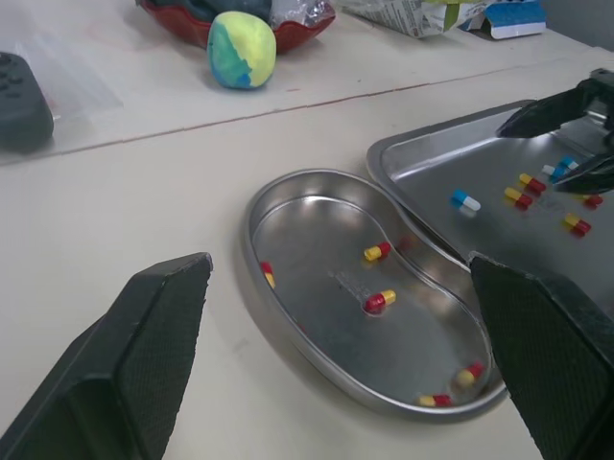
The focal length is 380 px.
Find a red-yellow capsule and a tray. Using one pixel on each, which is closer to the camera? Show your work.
Red-yellow capsule: pixel (376, 304), depth ≈ 21.7 cm
Tray: pixel (312, 222), depth ≈ 26.2 cm
Depths: 21.7 < 26.2
Answer: red-yellow capsule
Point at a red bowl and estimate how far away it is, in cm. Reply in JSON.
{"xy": [174, 18], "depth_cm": 38.7}
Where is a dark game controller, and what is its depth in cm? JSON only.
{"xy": [26, 120], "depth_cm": 24.0}
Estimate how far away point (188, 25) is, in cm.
38.4
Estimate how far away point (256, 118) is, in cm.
34.3
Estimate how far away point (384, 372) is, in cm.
19.2
